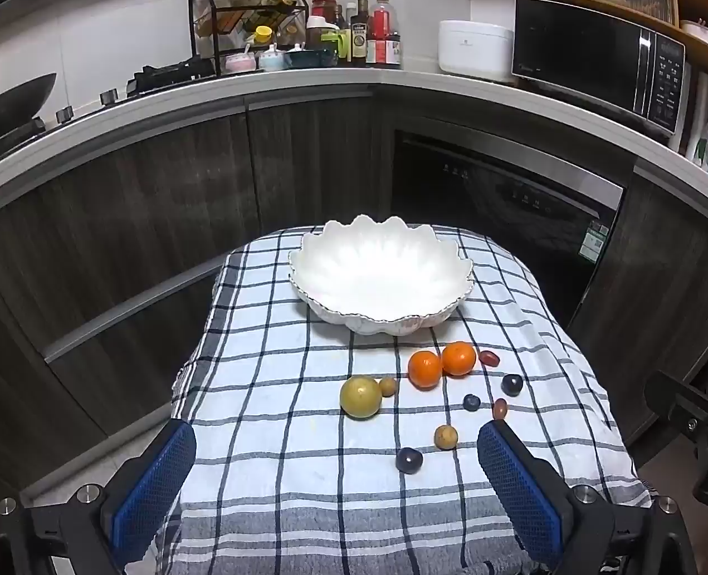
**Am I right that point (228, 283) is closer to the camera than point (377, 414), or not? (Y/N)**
N

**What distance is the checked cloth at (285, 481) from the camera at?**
11.8 in

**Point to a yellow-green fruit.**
(361, 397)

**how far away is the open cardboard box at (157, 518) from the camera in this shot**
I can't find the open cardboard box in this picture.

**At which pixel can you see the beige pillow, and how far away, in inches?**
I don't see a beige pillow.

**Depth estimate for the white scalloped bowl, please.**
23.4 in

